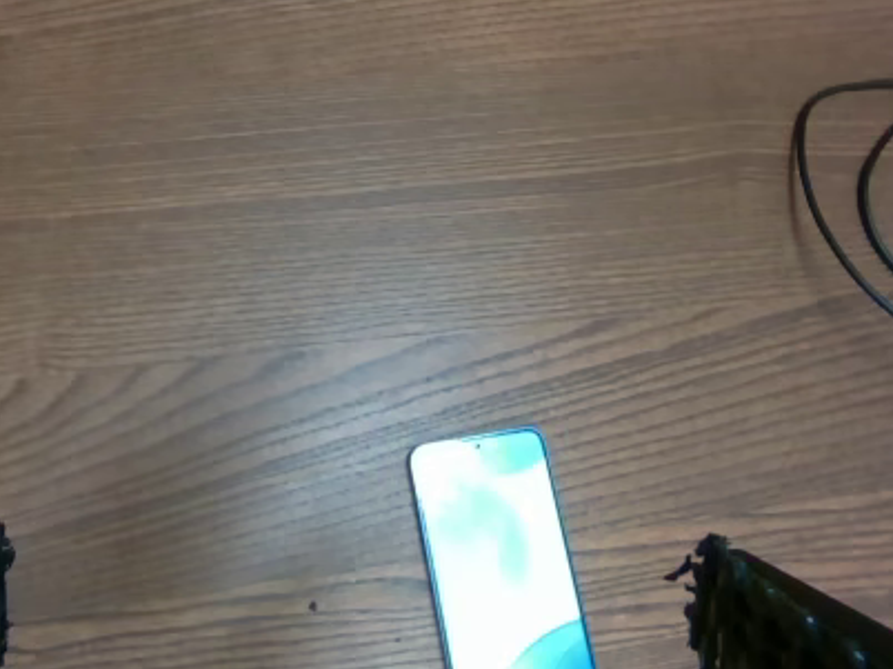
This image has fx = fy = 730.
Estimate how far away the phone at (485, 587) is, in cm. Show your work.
Actual span ≈ 7.3 cm
Endpoints: (435, 597), (571, 571)
Span in pixels = √((571 - 435)² + (597 - 571)²) = 138 px
Depth = focal length × actual span / span in pixels = 730 × 7.3 / 138 = 38.6 cm
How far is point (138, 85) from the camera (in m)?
0.431
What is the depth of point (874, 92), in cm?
49.7
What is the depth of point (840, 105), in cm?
49.1
